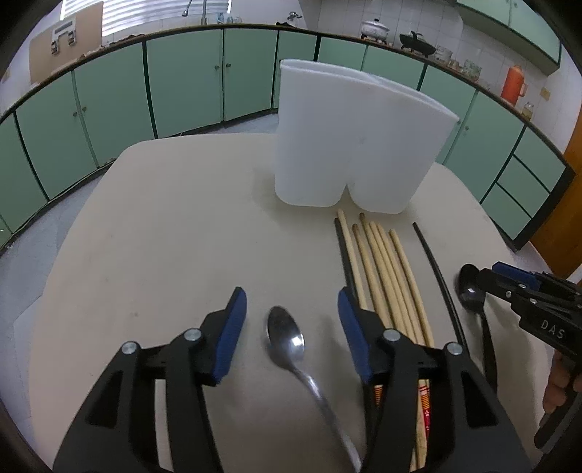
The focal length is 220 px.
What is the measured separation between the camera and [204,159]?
0.236m

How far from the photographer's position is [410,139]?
0.147 meters

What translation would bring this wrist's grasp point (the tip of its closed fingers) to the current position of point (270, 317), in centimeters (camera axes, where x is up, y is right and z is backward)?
(-1.3, -1.4, -0.1)

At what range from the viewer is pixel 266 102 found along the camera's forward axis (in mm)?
1505

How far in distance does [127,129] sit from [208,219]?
1.337 meters

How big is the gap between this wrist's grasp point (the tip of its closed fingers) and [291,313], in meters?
0.013

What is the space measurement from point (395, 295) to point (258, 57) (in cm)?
166.9

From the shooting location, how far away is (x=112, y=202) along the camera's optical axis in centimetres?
17.9

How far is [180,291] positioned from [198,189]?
108 mm

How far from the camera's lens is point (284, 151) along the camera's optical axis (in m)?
0.169

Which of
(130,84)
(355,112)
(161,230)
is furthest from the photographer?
(130,84)

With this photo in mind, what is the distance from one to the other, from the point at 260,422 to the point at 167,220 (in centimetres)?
16.8

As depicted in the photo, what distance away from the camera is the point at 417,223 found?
20.8 centimetres

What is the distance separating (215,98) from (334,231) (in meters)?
1.461

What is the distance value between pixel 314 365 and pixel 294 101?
168 mm

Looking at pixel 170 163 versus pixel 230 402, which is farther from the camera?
pixel 170 163

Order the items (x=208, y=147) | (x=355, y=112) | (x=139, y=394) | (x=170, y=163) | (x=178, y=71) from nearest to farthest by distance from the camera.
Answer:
(x=139, y=394) < (x=355, y=112) < (x=170, y=163) < (x=208, y=147) < (x=178, y=71)

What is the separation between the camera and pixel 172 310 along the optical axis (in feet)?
0.411

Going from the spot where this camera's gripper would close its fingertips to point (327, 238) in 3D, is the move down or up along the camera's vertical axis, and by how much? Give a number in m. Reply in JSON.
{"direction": "up", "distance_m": 0.035}

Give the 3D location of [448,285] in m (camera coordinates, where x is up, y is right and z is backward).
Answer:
(-0.042, 0.138, -0.161)

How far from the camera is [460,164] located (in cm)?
109.6

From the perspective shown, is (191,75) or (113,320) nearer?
(113,320)

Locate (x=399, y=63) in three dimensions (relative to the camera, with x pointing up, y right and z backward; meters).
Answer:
(1.168, 0.711, -1.018)

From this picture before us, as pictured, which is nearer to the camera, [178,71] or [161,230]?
[161,230]

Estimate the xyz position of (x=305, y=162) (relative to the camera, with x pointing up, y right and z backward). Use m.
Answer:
(0.059, 0.009, -0.167)

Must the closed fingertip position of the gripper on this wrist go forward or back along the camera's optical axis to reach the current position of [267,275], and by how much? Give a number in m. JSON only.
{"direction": "forward", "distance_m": 0.021}

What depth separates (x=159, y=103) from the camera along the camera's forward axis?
0.969 metres
